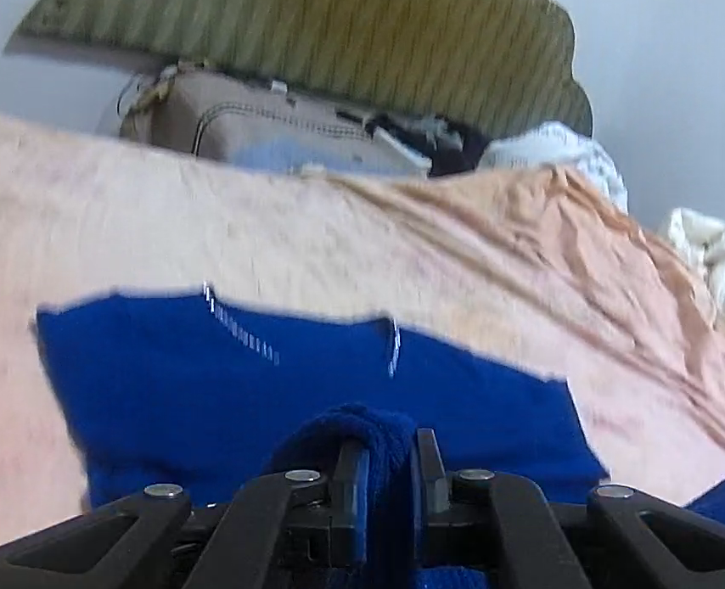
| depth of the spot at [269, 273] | 25 in |
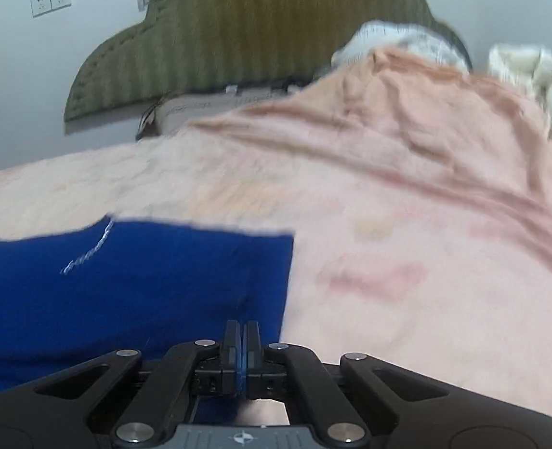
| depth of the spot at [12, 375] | 7 in |
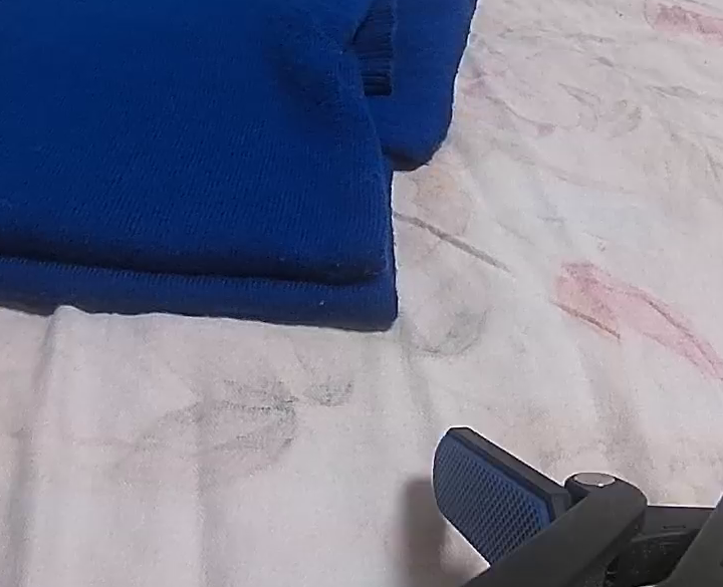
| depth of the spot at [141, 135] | 8 in |
